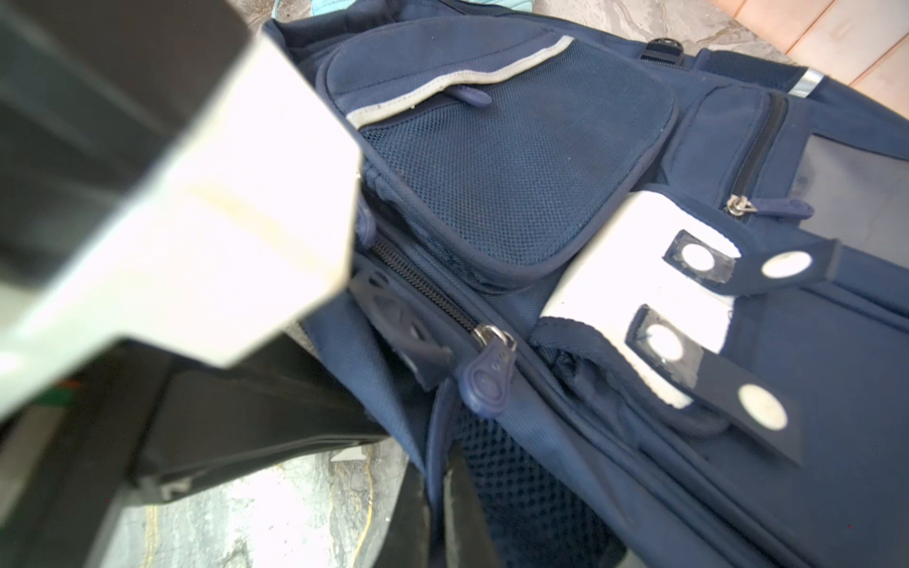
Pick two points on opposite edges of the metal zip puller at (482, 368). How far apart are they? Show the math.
Real size ≈ 1.4 cm
Edge pixels: (466, 364), (511, 377)
Apparent size = sqrt((511 - 466)^2 + (377 - 364)^2) = 47 px
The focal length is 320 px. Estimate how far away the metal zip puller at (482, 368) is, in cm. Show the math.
Distance = focal length * real size / apparent size = 320 * 1.4 / 47 = 9.5 cm
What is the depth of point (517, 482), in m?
0.10
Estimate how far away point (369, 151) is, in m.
0.13
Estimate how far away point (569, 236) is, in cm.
13.7
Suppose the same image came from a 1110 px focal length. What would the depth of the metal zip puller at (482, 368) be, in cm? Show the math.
Distance = focal length * real size / apparent size = 1110 * 1.4 / 47 = 33.1 cm
